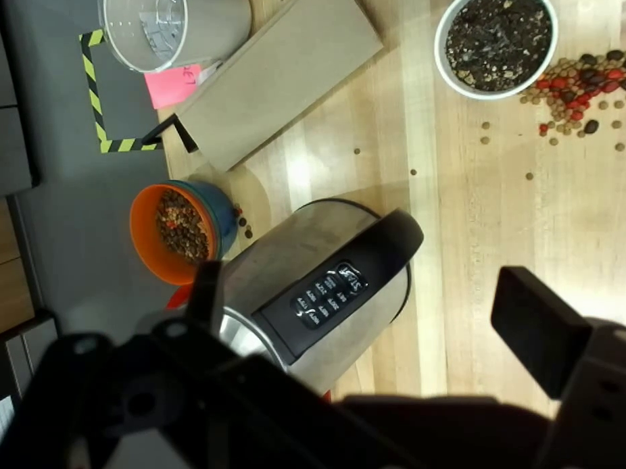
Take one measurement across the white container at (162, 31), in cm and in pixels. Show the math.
Physical size ≈ 13.7 cm
Opposite edges: (103, 28), (249, 28)
Apparent size = 249 - 103 = 146 px
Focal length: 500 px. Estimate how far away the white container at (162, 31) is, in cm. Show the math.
Distance from the camera = focal length · physical size / apparent size = 500 · 13.7 / 146 = 46.9 cm
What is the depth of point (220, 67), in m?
0.504
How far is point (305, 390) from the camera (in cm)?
8.8
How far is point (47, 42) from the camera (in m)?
2.018
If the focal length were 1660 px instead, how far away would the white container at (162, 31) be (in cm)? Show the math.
Distance from the camera = focal length · physical size / apparent size = 1660 · 13.7 / 146 = 155.8 cm
